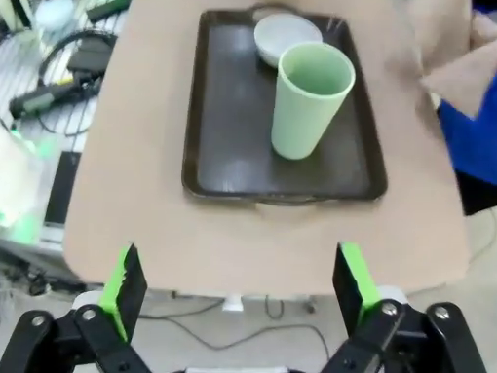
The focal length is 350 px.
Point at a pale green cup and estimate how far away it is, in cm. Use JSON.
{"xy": [316, 71], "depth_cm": 43.4}
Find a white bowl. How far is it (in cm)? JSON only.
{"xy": [279, 31], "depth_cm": 60.2}
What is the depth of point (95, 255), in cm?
42.9
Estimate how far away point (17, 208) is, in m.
0.560
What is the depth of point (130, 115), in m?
0.547
